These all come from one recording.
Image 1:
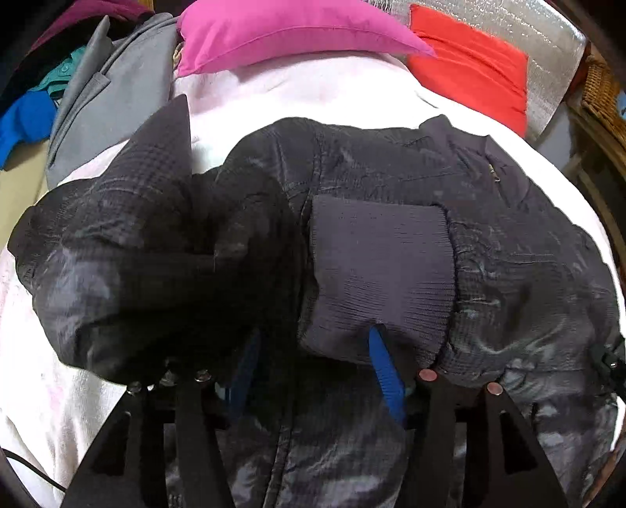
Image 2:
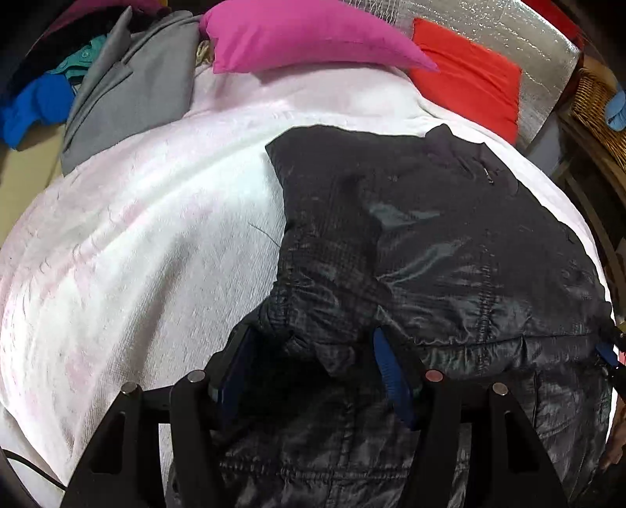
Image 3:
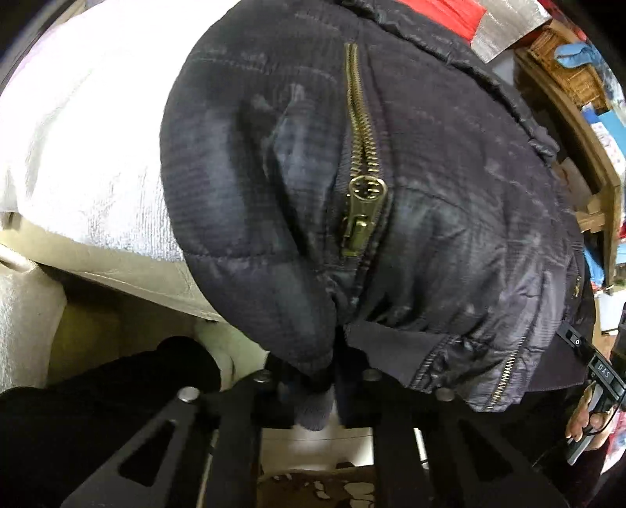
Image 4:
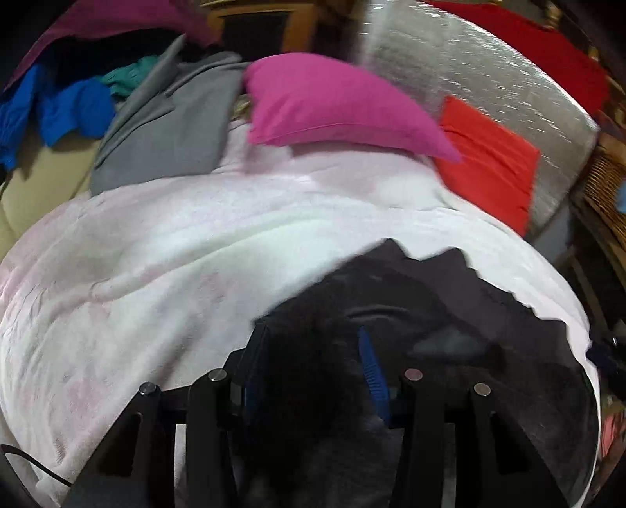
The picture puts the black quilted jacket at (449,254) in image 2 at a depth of five inches.
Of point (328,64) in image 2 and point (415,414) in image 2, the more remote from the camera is point (328,64) in image 2.
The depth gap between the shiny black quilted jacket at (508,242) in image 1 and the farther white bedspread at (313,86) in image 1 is seven inches.
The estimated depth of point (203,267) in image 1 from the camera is four inches.
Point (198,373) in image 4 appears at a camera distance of six inches.
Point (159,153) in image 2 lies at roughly nine inches from the camera.
